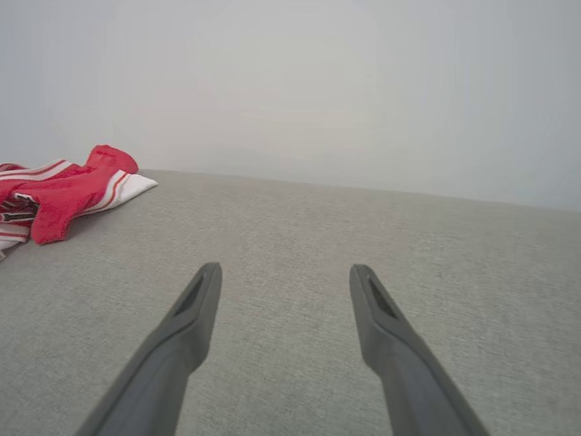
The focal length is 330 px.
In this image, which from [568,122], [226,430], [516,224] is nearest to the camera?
[226,430]

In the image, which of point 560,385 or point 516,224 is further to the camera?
point 516,224

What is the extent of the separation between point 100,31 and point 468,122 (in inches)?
28.91

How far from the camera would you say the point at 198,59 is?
0.64 meters

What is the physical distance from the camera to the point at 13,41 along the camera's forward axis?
0.72 metres

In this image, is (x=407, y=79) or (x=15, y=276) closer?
(x=15, y=276)

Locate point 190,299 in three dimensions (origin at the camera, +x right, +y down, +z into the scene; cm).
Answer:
(-2.8, 2.3, 9.0)

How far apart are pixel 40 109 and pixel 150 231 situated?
72.5 cm

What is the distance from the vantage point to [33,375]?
214 mm

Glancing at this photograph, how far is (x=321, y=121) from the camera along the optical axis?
1.990 ft

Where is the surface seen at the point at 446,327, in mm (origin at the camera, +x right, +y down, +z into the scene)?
(102, 72, 209)

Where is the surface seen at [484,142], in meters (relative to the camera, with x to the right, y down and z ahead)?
(0.305, -0.119, 0.523)

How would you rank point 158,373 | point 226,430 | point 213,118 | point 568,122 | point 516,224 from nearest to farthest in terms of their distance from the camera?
1. point 158,373
2. point 226,430
3. point 516,224
4. point 568,122
5. point 213,118

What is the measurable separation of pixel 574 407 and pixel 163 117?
786 millimetres

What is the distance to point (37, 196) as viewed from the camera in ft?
1.10

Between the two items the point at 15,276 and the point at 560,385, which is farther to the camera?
the point at 15,276

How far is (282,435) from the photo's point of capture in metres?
0.17

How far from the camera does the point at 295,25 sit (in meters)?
0.55

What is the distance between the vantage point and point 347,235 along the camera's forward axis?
30.7 cm

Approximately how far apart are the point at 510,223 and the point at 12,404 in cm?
42.8

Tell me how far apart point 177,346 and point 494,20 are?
1.854 feet

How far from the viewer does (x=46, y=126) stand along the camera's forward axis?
830 mm

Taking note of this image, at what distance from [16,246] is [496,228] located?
516 mm
